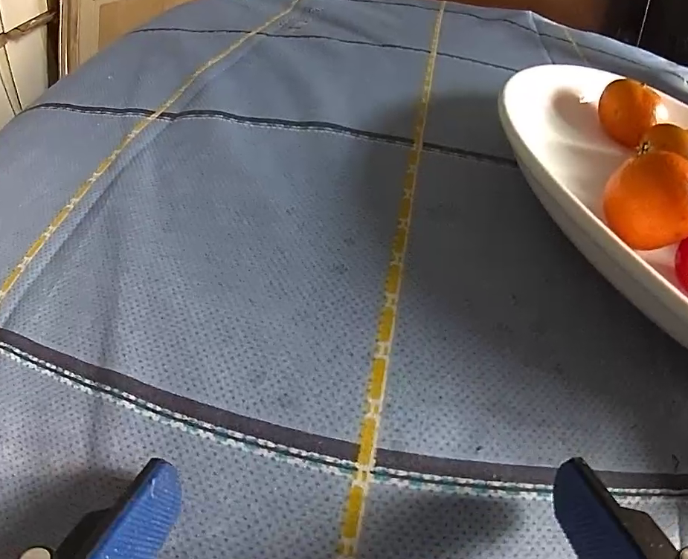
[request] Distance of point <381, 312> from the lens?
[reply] approximately 15.2 cm
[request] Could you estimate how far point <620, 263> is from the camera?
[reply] approximately 12.6 cm
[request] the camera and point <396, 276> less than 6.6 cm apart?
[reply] no
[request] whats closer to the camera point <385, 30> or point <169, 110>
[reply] point <169, 110>
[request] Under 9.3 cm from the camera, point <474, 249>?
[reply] no
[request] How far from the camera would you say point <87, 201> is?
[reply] approximately 19.3 cm
